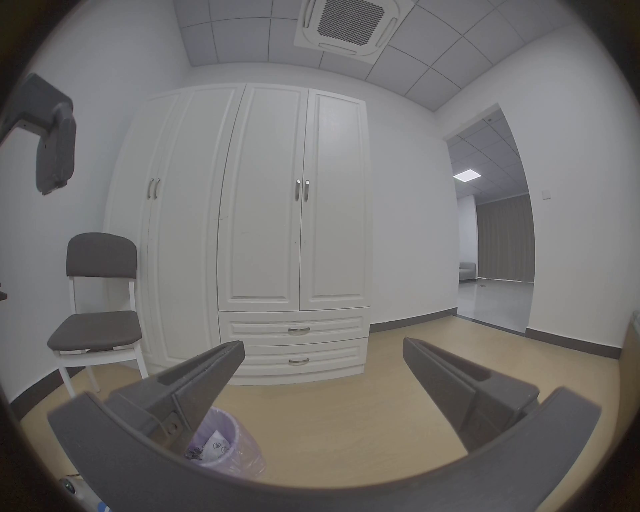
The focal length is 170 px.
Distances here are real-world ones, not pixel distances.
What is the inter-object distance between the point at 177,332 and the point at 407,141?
2.653 meters

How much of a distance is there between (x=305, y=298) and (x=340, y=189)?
58.7 centimetres

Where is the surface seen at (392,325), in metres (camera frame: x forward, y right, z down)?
(1.611, 0.739, 0.699)

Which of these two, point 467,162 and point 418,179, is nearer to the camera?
point 418,179

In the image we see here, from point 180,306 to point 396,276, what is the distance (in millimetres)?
1706

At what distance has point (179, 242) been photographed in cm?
68.6

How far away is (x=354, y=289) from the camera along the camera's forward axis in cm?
90.0

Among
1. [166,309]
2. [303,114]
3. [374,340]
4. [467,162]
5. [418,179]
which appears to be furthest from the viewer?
[467,162]

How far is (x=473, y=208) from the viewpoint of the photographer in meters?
4.416

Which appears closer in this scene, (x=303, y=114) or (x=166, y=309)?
(x=166, y=309)

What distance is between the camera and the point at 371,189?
0.923 metres

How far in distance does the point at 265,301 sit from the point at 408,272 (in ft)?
4.740

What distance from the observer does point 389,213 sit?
158.2 cm

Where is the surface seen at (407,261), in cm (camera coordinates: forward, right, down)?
(164.5, 89.2, 5.5)

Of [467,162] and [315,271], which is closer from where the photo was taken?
[315,271]

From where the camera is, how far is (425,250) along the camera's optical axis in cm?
170.7

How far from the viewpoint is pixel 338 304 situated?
2.878 ft

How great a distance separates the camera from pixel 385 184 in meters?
1.573

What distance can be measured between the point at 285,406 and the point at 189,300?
68.4 cm

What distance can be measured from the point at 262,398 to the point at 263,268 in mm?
664

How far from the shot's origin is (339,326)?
0.879 metres

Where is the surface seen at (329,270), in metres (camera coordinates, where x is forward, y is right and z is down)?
(0.867, 0.045, 0.071)

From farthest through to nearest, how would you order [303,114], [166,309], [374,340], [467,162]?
[467,162]
[374,340]
[303,114]
[166,309]
